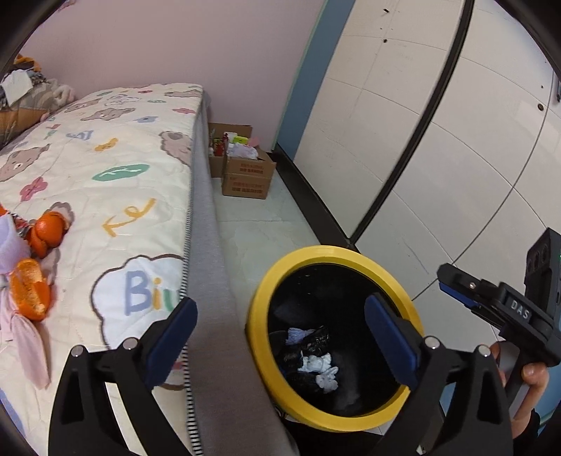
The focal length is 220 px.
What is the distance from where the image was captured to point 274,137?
165.3 cm

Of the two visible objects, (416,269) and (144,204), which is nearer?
(144,204)

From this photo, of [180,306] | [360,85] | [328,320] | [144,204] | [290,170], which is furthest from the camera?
[290,170]

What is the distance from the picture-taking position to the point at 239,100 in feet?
4.339

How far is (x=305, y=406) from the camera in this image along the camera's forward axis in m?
0.163

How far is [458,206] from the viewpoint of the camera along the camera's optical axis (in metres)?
0.492

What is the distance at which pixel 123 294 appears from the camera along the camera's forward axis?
155mm

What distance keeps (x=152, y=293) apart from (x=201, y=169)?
28.9 cm

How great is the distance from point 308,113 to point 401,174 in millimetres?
804

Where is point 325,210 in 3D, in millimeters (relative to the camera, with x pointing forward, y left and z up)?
(1129, -240, 149)

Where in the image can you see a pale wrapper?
[10,241]

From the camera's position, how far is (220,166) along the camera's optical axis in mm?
1299

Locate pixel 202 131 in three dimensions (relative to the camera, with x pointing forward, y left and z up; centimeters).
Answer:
(58.7, 24.8, 33.9)

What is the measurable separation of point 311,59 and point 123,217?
1528 mm

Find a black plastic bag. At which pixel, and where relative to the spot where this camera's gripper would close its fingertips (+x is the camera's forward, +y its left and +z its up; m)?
[313, 342], offset (0.294, -0.072, -0.190)

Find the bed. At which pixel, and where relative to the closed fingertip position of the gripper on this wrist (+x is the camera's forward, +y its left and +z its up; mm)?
(115, 196), offset (108, 236, 95)

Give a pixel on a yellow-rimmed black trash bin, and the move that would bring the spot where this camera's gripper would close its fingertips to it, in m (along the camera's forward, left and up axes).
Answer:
[258, 315], offset (0.091, 0.024, -0.048)

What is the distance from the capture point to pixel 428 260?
60.9 centimetres

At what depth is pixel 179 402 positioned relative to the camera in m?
0.121

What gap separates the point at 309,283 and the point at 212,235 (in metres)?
0.180

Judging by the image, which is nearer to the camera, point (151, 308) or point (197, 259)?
point (151, 308)
